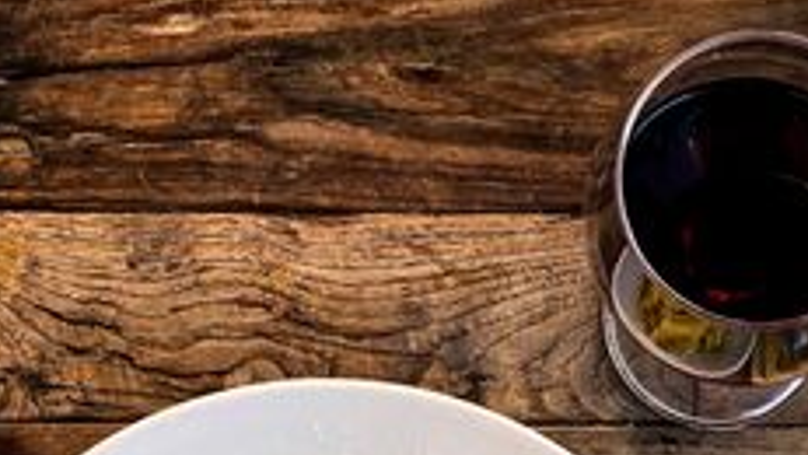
The distance from the camera to the spot at pixel x=92, y=197 is 1039 millimeters.
Relative to the camera, the spot at pixel x=690, y=271 sits at a depth of 947 millimeters.
The photo places the wine glass at x=743, y=225 at a depth of 951 millimeters.
The vector from the wine glass at x=743, y=225 to the spot at pixel x=215, y=428 has a length of 170 millimeters.
The actual distance between the spot at pixel x=568, y=19 and the spot at pixel x=92, y=197 is close to 164 millimeters.
In this image, the depth of the spot at pixel x=215, y=428 is roughly 966 millimeters.
Along the camera's viewing axis, the spot at pixel x=568, y=19 is 1040 millimeters out.
